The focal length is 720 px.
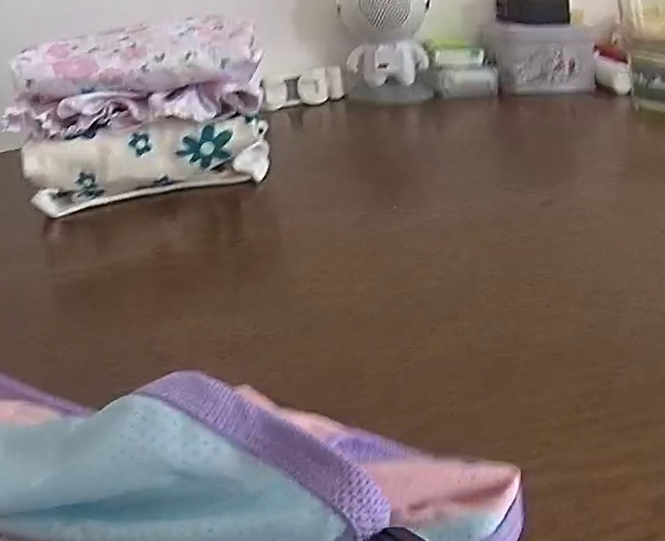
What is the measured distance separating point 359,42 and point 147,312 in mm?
478

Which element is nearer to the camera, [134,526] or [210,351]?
[134,526]

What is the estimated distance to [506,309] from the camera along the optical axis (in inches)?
11.76

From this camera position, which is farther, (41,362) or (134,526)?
(41,362)

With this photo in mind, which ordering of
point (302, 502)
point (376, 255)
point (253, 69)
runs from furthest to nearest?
1. point (253, 69)
2. point (376, 255)
3. point (302, 502)

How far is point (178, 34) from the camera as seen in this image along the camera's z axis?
1.491 feet

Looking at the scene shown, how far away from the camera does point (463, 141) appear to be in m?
0.527

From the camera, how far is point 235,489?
160 millimetres

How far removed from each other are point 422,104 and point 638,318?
391 millimetres

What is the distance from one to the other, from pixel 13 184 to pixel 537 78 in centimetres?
49.0

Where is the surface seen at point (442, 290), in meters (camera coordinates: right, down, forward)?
(0.049, 0.008, 0.317)

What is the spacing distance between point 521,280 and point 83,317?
7.99 inches

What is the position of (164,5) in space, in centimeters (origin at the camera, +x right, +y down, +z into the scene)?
(-15.4, -26.5, 66.6)

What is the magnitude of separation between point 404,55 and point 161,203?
1.043 ft

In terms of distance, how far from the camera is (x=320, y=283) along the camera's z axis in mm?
333

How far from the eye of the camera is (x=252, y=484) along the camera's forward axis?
0.160 metres

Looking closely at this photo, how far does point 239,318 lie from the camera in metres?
0.308

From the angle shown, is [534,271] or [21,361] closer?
[21,361]

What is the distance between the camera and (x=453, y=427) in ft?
0.759

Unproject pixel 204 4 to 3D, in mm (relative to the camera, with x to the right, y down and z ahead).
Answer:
(-116, -265, 673)

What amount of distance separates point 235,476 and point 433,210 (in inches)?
10.55

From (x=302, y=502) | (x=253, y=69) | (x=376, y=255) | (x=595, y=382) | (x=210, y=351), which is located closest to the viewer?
(x=302, y=502)

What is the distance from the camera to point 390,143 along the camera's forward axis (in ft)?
1.753
